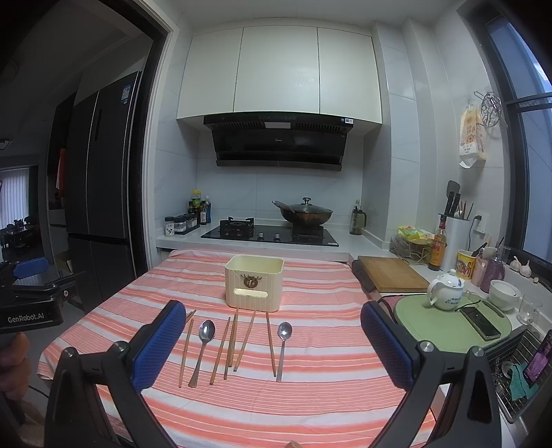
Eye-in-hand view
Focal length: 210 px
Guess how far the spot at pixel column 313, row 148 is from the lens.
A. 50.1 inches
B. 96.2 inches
A.
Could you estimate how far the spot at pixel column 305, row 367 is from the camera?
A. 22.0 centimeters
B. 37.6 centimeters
B.
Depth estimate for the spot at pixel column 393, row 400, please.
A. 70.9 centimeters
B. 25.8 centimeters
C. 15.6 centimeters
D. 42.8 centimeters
B.
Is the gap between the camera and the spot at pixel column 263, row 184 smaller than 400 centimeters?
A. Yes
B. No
A.
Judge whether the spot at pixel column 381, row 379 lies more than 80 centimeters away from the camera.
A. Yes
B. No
B.
